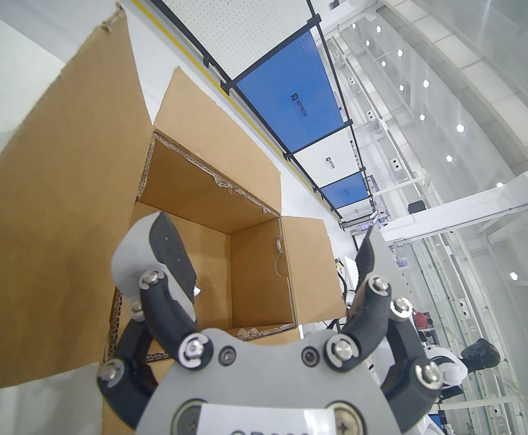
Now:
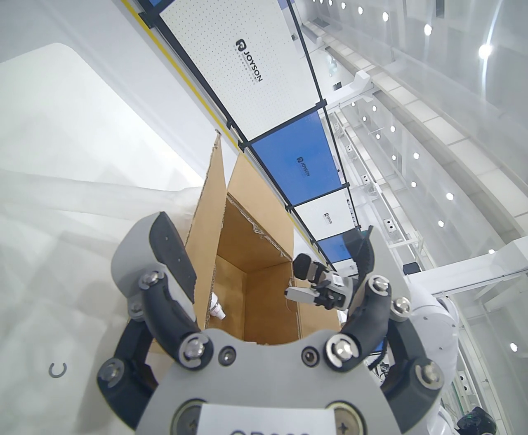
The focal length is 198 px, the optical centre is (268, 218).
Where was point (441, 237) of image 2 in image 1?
[448, 173]
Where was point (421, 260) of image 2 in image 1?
[427, 198]
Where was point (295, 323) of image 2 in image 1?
[287, 290]
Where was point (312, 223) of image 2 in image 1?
[313, 169]
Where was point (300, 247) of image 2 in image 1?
[302, 197]
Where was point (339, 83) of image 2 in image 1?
[336, 1]
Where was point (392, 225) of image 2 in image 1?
[398, 165]
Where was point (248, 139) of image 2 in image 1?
[231, 77]
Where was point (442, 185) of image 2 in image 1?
[453, 116]
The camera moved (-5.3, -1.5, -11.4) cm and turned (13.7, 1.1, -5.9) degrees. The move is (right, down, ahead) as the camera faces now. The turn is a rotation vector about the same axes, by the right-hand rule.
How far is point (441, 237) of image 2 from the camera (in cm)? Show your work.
Same point in image 1: (448, 173)
Lens distortion: too large to triangulate
Depth by eye ≈ 547.6 cm
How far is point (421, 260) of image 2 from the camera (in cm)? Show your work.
Same point in image 1: (427, 198)
Lens distortion: too large to triangulate
Depth by eye ≈ 567.3 cm
